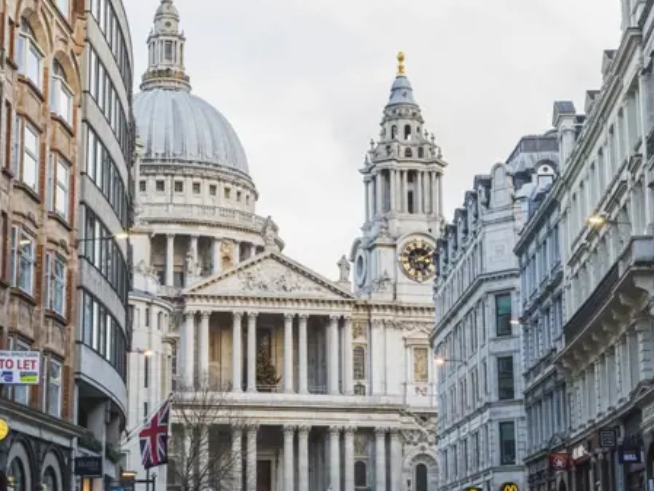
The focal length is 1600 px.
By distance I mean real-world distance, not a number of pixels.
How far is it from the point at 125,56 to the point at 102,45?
9.19 m

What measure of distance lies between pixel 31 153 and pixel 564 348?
2515 centimetres

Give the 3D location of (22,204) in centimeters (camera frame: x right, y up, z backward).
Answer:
(-883, 118, -4625)

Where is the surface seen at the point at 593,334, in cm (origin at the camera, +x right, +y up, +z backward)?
(963, -321, -5800)

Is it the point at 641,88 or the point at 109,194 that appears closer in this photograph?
the point at 641,88

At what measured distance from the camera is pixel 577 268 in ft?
210

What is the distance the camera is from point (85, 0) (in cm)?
5468

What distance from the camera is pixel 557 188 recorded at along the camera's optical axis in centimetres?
6889

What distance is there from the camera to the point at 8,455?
4421cm

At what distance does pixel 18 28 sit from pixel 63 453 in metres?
14.3

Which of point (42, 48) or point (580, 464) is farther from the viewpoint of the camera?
point (580, 464)

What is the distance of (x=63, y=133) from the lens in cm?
5148

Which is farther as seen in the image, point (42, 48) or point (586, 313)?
point (586, 313)

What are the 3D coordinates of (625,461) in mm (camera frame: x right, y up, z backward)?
(8837, -6381, -47540)

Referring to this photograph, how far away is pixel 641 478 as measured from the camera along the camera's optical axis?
5313 cm

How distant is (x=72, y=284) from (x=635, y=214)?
1864cm

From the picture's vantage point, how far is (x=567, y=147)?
70.0m

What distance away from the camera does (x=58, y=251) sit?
50818 millimetres

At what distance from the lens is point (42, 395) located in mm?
48653

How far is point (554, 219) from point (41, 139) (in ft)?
97.1

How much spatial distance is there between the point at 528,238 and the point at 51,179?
35347mm
